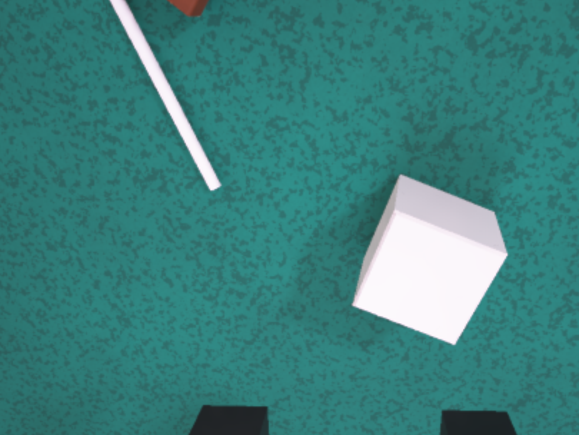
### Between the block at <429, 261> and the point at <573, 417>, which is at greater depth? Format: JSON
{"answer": "point at <573, 417>"}

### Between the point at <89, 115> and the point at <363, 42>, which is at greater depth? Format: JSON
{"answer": "point at <89, 115>"}

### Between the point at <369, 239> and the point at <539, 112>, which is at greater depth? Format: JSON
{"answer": "point at <369, 239>"}

